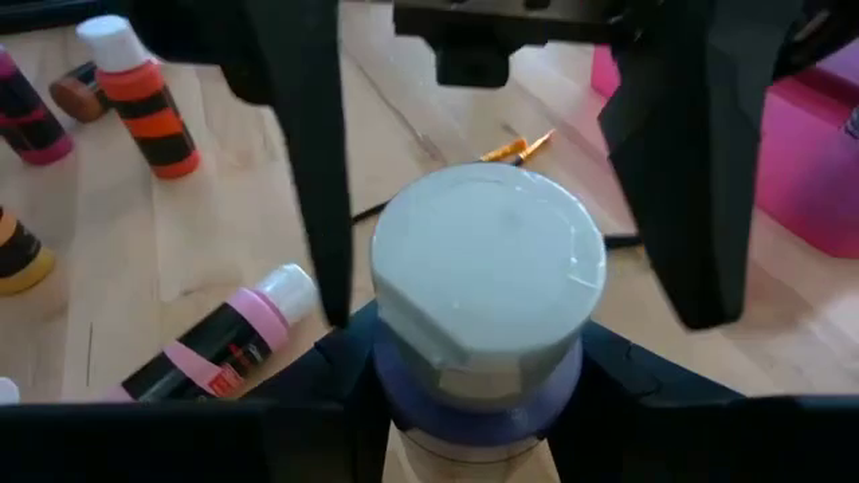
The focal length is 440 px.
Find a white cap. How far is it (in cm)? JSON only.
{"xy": [287, 287], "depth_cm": 21.3}
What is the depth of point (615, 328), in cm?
22.8
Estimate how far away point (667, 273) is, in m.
0.087
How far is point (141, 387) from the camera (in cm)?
17.4
